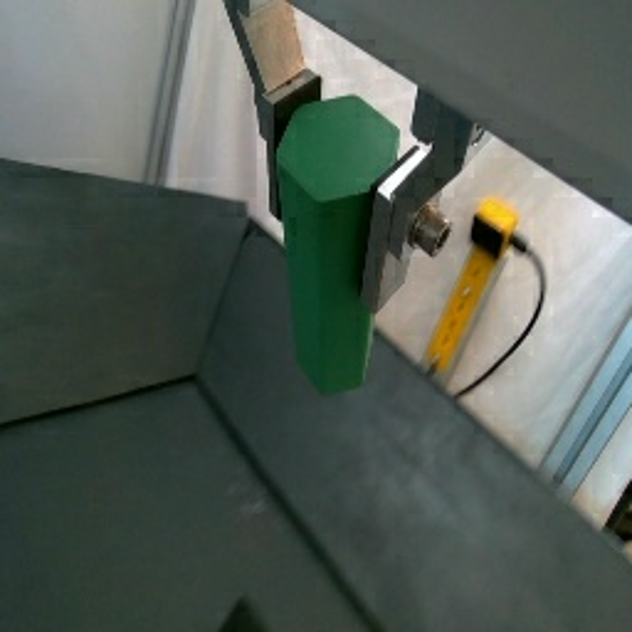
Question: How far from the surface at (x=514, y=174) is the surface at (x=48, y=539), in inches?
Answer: 23.7 inches.

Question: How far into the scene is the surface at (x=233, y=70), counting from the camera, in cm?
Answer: 81.6 centimeters.

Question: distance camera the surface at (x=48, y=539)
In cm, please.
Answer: 32.5 centimeters.

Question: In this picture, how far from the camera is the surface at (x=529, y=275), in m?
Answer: 0.503 meters.

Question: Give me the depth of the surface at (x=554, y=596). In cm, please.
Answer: 36.8 centimeters.

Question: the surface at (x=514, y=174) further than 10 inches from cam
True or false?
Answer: True.

